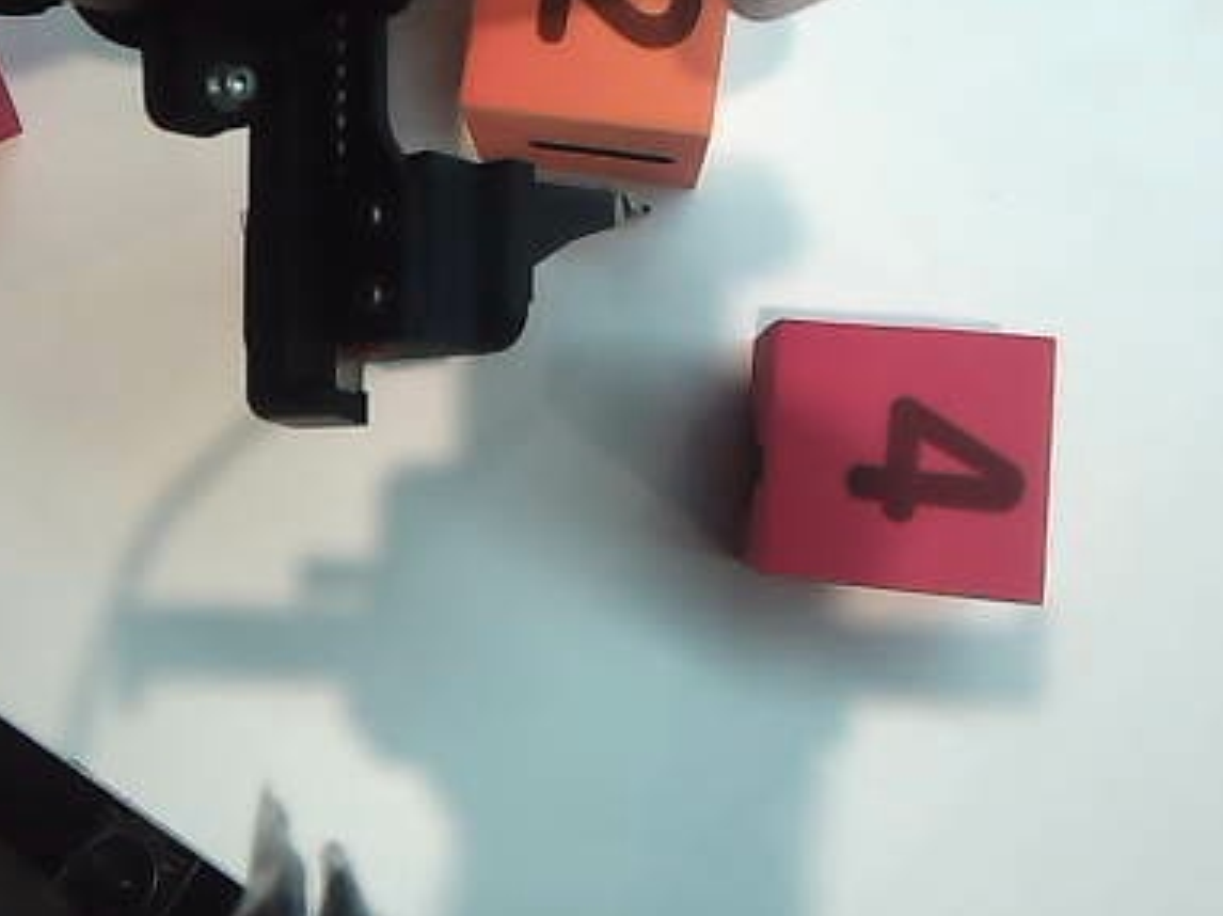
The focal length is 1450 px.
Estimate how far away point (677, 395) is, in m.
0.327
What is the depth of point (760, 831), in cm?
31.7
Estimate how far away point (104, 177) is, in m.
0.346
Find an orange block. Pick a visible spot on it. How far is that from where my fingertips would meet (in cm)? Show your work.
Where the fingertips would meet: pixel (308, 904), depth ≈ 9.6 cm
Orange block: pixel (600, 8), depth ≈ 28.6 cm
Forward = object depth - fingertip depth = 28.6 - 9.6 = 19.0 cm
Right of the fingertips ≈ 4.0 cm
Down from the fingertips ≈ -10.2 cm
Straight-line distance = √(forward² + right² + down²) = √(19.0² + 4.0² + (-10.2)²) = 21.9 cm
